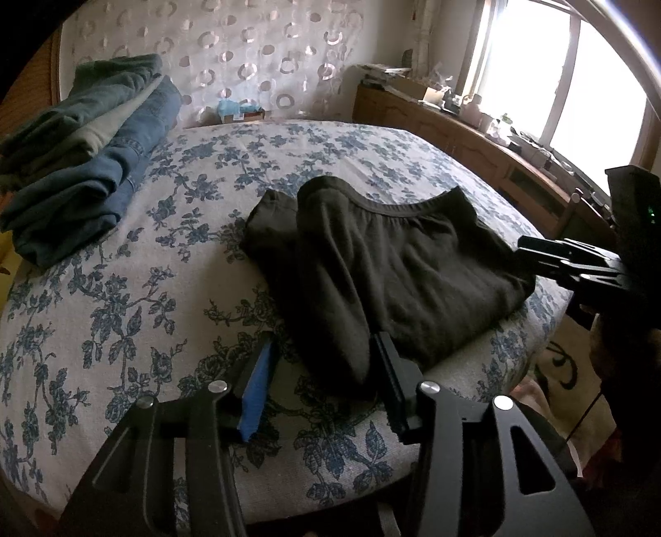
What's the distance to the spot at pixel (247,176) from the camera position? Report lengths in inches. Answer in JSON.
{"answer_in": 9.2}
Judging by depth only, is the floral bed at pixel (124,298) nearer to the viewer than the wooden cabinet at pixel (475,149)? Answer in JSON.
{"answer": true}
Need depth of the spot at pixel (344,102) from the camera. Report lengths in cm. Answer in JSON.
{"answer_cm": 173.0}
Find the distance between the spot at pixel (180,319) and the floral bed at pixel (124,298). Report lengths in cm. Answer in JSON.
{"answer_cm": 4.7}
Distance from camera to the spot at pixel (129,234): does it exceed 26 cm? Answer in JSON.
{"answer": false}
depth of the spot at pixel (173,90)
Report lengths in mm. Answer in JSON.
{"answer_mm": 233}
